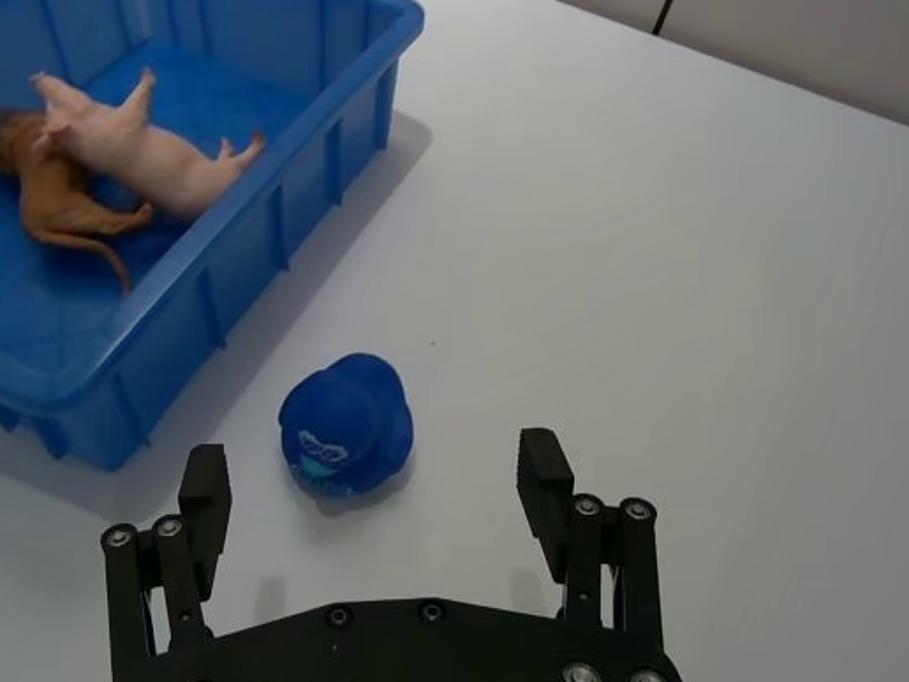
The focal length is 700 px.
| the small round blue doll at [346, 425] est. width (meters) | 0.05 |
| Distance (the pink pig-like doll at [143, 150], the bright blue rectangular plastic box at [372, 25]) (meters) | 0.12 |
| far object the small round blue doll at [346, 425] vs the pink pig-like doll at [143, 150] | pink pig-like doll |
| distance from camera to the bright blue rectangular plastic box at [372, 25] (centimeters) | 32 |
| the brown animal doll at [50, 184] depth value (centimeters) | 28 |
